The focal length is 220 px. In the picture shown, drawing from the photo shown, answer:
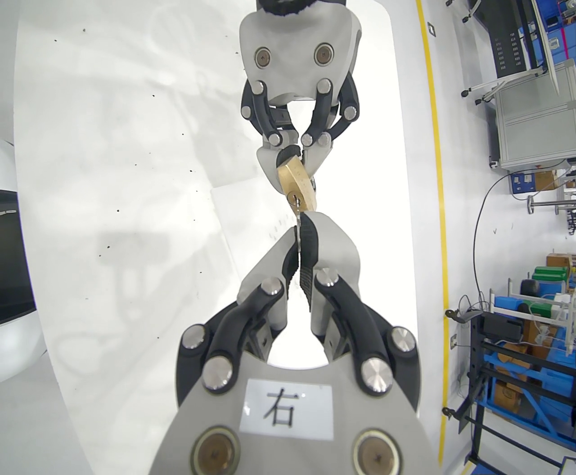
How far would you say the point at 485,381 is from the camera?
6.022 feet

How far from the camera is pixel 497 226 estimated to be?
2445mm

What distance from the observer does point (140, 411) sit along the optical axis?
0.240 m

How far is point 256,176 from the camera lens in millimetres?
302

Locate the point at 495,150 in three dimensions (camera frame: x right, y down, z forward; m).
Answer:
(2.498, -0.956, 2.478)

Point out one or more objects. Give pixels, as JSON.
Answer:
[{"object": "brass lock", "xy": [296, 184]}, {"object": "key", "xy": [298, 219]}]

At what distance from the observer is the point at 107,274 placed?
22.7cm

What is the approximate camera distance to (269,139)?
0.171 metres

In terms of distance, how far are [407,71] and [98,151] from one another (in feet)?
7.161

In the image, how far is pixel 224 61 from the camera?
0.281m

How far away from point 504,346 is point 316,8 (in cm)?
305.2

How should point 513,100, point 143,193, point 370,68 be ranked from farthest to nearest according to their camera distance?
point 513,100 > point 370,68 > point 143,193

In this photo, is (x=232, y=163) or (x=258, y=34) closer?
(x=258, y=34)

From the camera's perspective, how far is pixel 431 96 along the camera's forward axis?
1.812m

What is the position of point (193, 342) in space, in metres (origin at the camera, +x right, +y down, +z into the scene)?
(-0.034, 0.039, 0.070)

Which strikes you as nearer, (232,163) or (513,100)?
(232,163)

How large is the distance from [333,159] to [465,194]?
2.376 m

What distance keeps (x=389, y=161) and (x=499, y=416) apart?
3216mm
